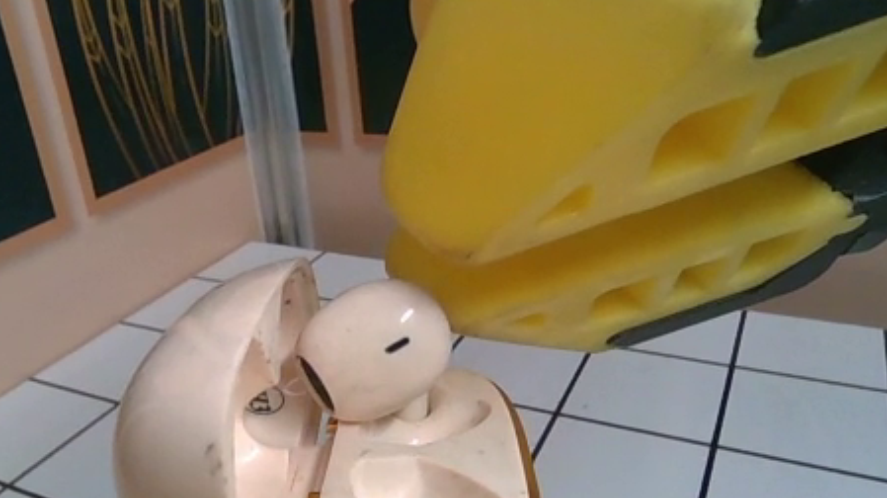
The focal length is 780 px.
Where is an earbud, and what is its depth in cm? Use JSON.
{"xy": [372, 352], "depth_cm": 8.5}
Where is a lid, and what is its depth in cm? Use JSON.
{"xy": [218, 421], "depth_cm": 6.3}
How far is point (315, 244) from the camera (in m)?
0.887
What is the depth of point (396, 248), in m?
0.102
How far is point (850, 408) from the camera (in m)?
0.505
